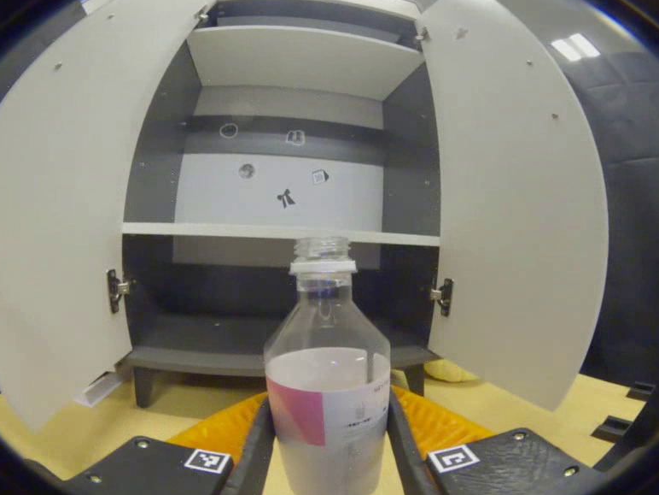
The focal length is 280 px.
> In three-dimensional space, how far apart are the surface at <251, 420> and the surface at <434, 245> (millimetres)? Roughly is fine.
380 mm
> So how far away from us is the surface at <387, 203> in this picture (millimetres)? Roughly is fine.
646 mm
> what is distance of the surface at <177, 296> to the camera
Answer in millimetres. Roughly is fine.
517 mm
